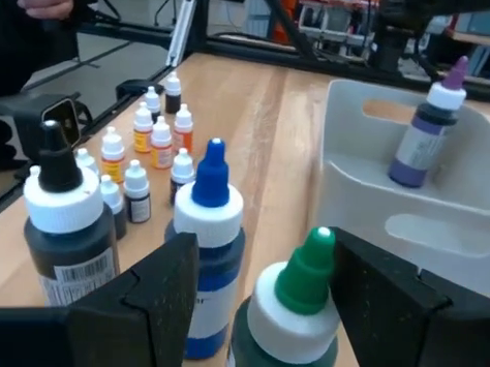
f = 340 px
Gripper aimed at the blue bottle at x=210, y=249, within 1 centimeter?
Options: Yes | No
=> No
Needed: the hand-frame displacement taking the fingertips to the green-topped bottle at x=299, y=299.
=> right 0.8 centimeters, down 0.5 centimeters and back 2.3 centimeters
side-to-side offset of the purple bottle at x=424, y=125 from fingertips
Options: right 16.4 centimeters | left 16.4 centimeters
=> right 16.4 centimeters
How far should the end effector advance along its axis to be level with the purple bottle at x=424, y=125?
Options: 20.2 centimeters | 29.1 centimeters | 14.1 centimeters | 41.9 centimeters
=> 20.2 centimeters
